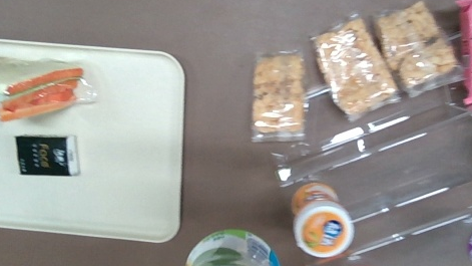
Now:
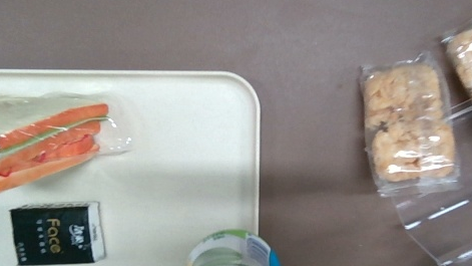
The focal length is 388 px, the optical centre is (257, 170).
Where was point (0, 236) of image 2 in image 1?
[8, 155]
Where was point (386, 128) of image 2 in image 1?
[261, 97]
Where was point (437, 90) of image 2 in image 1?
[298, 74]
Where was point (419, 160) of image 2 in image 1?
[278, 119]
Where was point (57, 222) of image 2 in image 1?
[46, 146]
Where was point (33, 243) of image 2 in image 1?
[30, 159]
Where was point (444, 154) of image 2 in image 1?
[294, 116]
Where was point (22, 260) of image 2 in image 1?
[23, 171]
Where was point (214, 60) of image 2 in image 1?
[156, 42]
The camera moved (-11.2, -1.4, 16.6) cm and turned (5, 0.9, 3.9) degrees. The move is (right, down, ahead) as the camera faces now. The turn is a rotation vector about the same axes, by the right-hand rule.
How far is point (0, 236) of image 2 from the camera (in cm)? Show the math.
Match in image 1: (8, 155)
Lens distortion: small
With the camera's turn undone = (8, 155) rotated by (-5, -0.9, -3.9) degrees = (-1, 206)
Parallax in y = 206 - 236 = -30 px
Pixels from centre = 206 - 170 = 36 px
Depth = (focal length * move down - pixels from centre * move ahead) / parallax = (388 * (-1.4) - 36 * 16.6) / (-30) = (-543.2 - 597.6) / (-30) = -1140.8 / (-30) = 38.0 cm
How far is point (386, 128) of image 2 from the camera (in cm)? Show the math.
Match in image 1: (261, 97)
Lens distortion: small
With the camera's turn undone = (261, 97) rotated by (-5, -0.9, -3.9) degrees = (251, 132)
Parallax in x = 251 - 386 = -135 px
Pixels from centre = 251 - 257 = -6 px
Depth = (focal length * move right - pixels from centre * move ahead) / parallax = (388 * (-11.2) - (-6) * 16.6) / (-135) = (-4345.6 - (-99.6)) / (-135) = -4246 / (-135) = 31.5 cm
